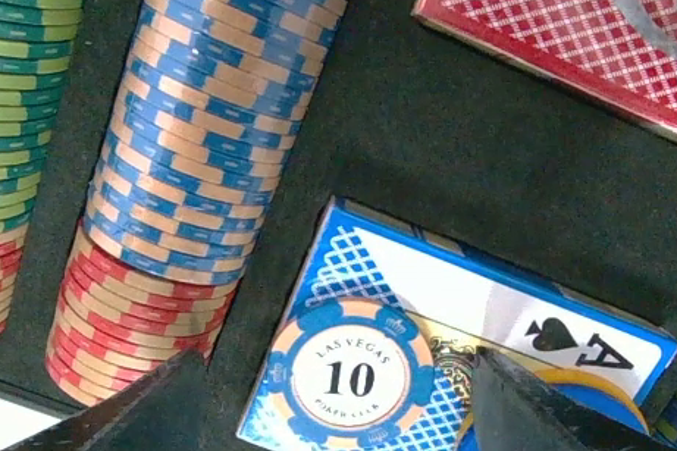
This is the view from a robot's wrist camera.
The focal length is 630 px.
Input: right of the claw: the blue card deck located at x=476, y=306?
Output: Yes.
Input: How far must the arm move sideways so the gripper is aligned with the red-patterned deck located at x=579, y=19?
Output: Right by 4.9 centimeters.
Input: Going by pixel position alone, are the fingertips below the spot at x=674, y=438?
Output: No.
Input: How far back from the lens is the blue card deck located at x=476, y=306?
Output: 14.6 centimeters.
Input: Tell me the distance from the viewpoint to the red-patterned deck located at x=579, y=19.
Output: 12.6 centimeters.
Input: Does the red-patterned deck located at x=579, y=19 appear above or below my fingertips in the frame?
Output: Above.
